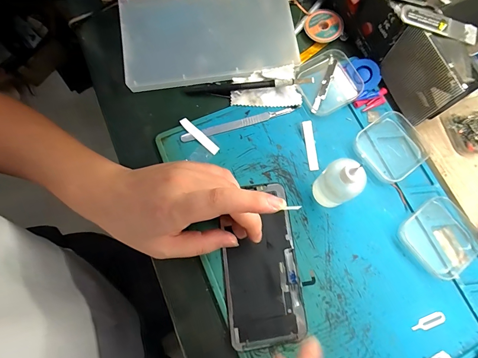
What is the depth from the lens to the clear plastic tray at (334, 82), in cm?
32.8
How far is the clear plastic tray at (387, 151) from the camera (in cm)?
31.2
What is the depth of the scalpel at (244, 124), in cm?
31.7
